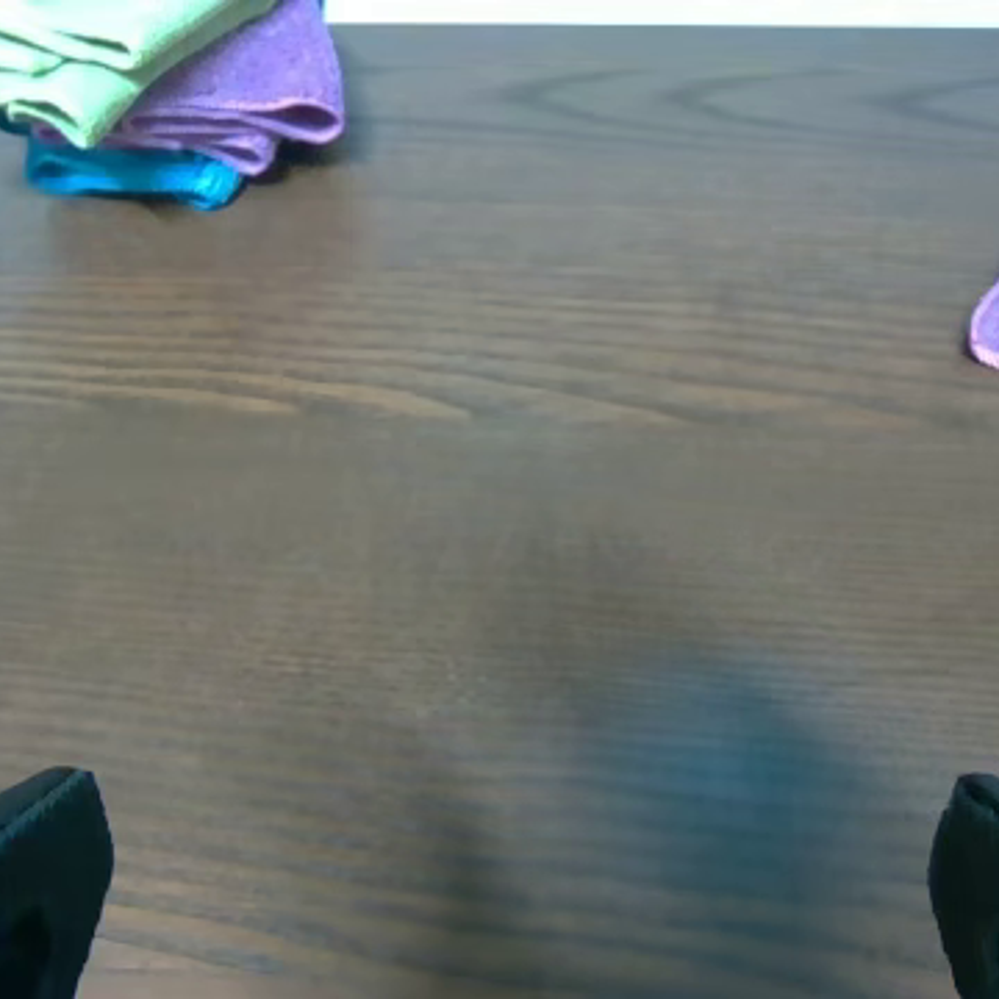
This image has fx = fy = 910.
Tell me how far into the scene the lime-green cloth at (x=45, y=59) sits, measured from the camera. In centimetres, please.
33.6 cm.
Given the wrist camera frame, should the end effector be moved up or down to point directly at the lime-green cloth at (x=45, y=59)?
Up.
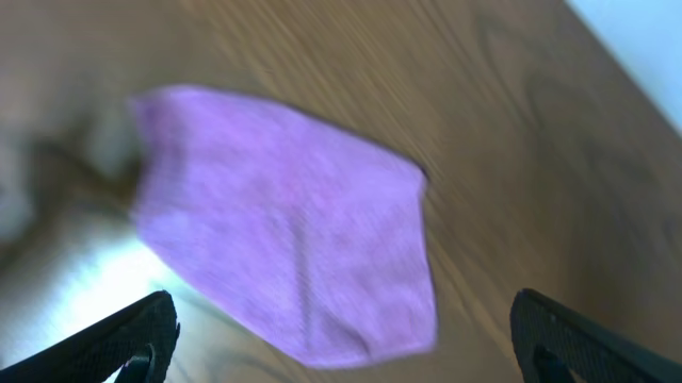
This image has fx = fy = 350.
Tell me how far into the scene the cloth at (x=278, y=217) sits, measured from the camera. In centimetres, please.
36.6 cm.
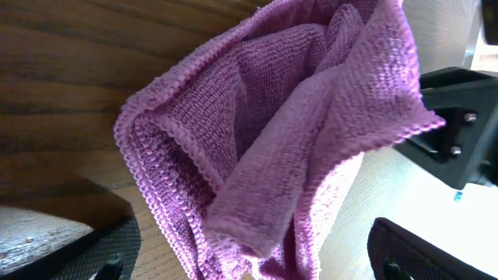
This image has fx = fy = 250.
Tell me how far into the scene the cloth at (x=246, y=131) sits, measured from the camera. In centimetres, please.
11.0 cm.
